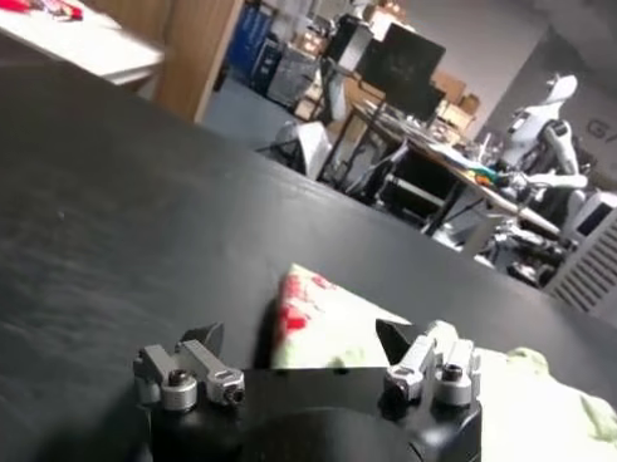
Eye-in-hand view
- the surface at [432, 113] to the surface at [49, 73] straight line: 3.85 metres
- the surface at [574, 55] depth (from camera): 7.50 metres
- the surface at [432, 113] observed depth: 3.91 metres
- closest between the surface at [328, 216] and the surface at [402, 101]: the surface at [328, 216]
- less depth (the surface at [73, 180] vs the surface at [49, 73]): the surface at [73, 180]
